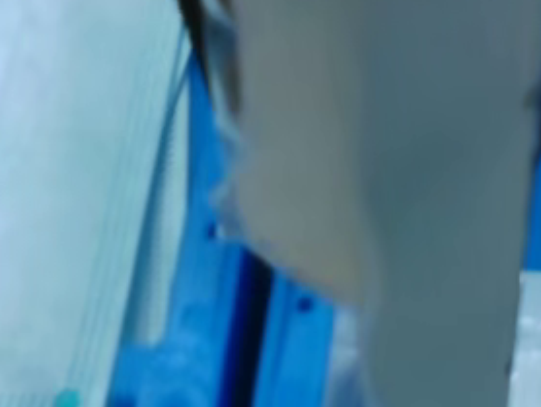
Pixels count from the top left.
(1) Which one is closer to the lens, point (76, 39) or point (195, 337), in this image? Reply in plain English.
Solution: point (195, 337)
(2) Which one is closer to the lens, point (144, 90) or point (10, 396), in this image? Reply in plain English.
Solution: point (10, 396)
(3) Which one is closer to the lens, point (197, 318) or point (53, 160), in this image? Reply in plain English.
Solution: point (197, 318)
(4) What's the 3D distance point (10, 396) to point (76, 39)? Reply in plain English.
Solution: approx 11.2 cm
